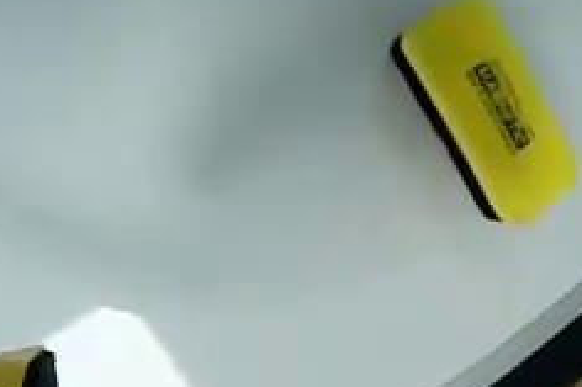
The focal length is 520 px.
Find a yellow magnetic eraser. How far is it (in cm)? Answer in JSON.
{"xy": [472, 82], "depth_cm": 24.2}
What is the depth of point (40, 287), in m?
0.207
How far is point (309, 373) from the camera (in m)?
0.234
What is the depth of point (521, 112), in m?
0.245
